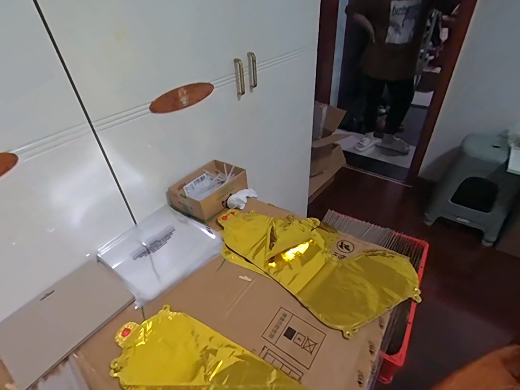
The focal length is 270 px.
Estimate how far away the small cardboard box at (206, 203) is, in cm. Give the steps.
Edges: (179, 212), (236, 166)
Real span ≈ 20.8 cm
Span in the image = √((236 − 179)² + (212 − 166)²) = 73 px
Distance from the camera = focal length × real span ÷ span in the image = 270 × 20.8 ÷ 73 = 76.9 cm
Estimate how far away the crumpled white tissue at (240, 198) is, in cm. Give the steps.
Edges: (228, 207), (254, 190)
Real span ≈ 8.8 cm
Span in the image = √((254 − 228)² + (207 − 190)²) = 31 px
Distance from the camera = focal length × real span ÷ span in the image = 270 × 8.8 ÷ 31 = 76.6 cm
